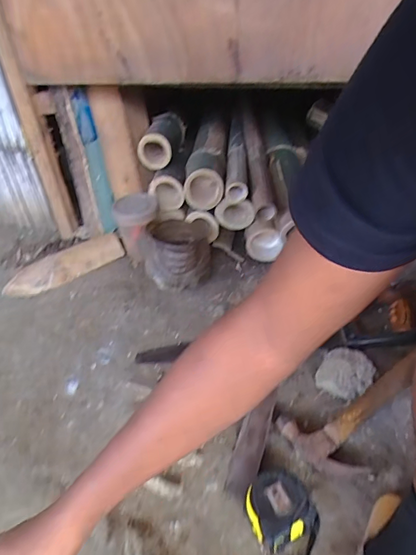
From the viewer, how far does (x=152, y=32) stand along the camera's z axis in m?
0.705

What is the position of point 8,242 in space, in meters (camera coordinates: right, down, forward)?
(-0.587, -0.102, 1.145)

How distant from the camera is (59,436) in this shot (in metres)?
0.617

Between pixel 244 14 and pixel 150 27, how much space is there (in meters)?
0.186

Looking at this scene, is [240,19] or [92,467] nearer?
[92,467]

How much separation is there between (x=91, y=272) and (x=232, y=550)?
0.672 m

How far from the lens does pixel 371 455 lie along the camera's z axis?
539 mm

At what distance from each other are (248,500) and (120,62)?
0.731 metres

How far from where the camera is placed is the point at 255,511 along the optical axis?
475mm

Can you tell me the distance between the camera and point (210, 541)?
48.3 cm

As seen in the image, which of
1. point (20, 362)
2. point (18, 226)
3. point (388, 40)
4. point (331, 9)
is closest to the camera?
point (388, 40)

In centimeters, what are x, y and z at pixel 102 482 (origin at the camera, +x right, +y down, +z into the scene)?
(-9.0, 17.5, 33.2)

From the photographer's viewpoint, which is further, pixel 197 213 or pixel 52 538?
pixel 197 213

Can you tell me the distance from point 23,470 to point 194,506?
0.266 metres

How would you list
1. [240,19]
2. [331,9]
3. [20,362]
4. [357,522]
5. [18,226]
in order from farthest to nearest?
[18,226]
[20,362]
[240,19]
[331,9]
[357,522]

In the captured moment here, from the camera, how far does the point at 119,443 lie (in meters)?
0.339

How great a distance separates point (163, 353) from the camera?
73.8 cm

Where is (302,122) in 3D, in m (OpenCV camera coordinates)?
(0.303, -0.498, 1.247)

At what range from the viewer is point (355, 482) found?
51.8 cm

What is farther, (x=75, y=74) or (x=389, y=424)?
(x=75, y=74)

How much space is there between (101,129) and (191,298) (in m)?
0.469

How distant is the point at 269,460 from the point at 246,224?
0.535m

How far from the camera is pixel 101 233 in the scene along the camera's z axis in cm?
105.7
